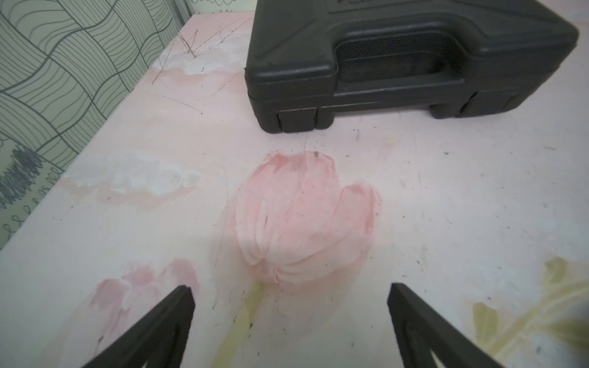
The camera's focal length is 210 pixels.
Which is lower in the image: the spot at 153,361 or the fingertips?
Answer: The spot at 153,361 is lower in the image.
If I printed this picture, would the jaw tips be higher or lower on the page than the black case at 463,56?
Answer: In the picture, the jaw tips appear lower than the black case at 463,56.
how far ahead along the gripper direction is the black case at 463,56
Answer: 10.7 cm or so.
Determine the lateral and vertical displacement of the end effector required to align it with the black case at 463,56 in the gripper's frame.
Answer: The gripper should go 12.4 cm right and 9.5 cm up.
